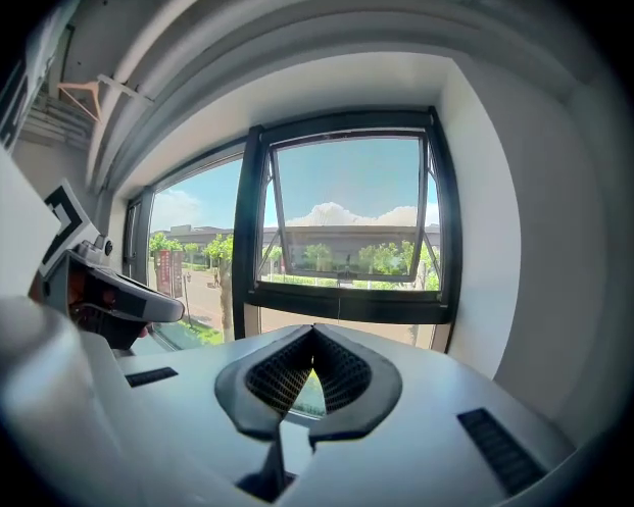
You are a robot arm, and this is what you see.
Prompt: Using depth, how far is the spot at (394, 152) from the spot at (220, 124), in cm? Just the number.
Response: 92

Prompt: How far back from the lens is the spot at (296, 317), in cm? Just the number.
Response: 69

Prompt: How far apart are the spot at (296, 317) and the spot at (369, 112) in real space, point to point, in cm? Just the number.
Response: 101

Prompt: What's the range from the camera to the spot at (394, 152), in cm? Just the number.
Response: 60

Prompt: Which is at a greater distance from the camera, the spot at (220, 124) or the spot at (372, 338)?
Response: spot at (220, 124)

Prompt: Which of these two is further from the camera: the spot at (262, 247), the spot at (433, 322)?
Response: spot at (262, 247)

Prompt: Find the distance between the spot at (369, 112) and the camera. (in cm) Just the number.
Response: 53

